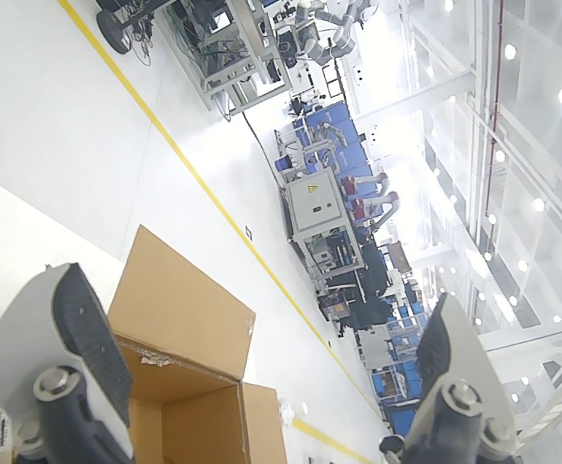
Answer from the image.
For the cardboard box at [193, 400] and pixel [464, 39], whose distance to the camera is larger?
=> pixel [464, 39]
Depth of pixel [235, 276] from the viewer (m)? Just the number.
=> 2.71
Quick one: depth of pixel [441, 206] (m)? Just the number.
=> 6.61
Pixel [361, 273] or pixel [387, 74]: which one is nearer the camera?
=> pixel [361, 273]
